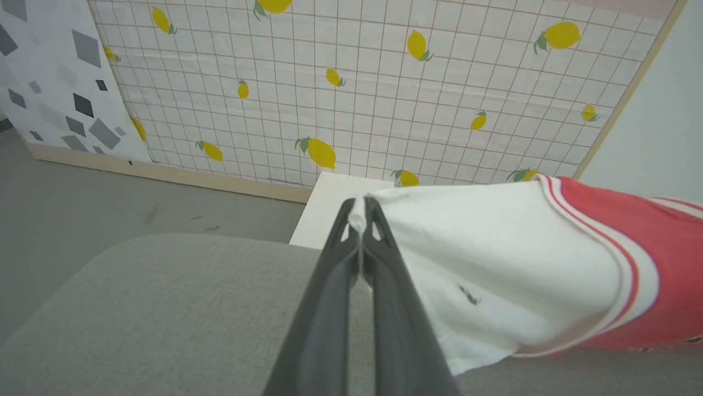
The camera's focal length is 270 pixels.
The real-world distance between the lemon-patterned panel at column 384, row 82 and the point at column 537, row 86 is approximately 33.6 cm.
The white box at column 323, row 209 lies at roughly 67.7 cm from the camera.
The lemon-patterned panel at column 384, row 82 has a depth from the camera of 62.3 cm.
